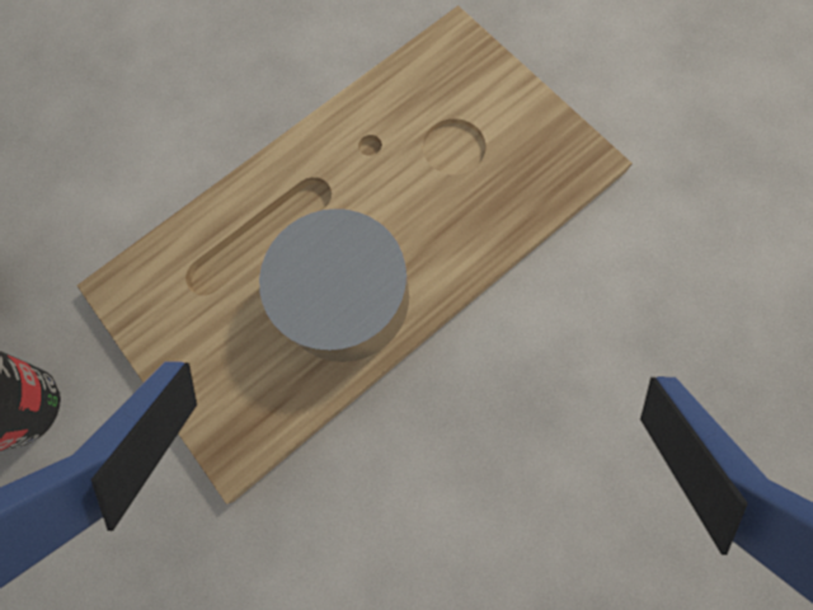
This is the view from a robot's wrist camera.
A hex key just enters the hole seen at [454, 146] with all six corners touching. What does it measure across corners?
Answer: about 2.8 cm
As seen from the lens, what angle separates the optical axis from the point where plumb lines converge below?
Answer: about 15°
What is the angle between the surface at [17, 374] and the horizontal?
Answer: about 81°
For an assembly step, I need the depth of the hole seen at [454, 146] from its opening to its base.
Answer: about 0.4 cm
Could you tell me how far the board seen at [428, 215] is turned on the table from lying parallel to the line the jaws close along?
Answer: about 42°
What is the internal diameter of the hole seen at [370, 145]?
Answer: about 1.1 cm
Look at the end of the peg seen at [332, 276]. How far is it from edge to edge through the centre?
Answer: about 5.4 cm
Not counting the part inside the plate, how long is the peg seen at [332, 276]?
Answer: about 2.8 cm
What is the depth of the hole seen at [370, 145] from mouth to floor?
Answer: about 0.5 cm
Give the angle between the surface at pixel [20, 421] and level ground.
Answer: about 81°
